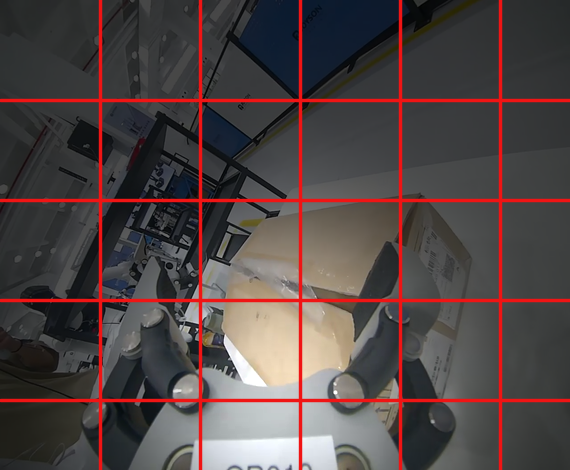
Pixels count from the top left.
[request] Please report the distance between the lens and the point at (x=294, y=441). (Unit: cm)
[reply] 4.8 cm
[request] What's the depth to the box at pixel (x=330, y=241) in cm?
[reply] 24.9 cm
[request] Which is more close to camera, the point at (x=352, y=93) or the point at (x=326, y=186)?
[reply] The point at (x=326, y=186)
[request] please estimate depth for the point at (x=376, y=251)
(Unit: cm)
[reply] 19.1 cm
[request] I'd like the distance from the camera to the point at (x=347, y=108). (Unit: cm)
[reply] 196.8 cm
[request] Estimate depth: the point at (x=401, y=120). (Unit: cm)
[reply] 136.6 cm
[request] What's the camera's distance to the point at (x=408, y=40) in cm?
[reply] 162.0 cm
